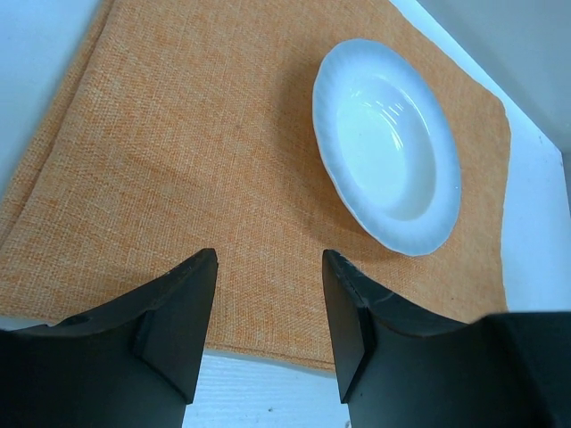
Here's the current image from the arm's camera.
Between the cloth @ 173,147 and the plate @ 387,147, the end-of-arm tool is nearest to the cloth.
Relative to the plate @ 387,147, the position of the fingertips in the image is lower.
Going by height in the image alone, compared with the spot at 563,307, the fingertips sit higher.
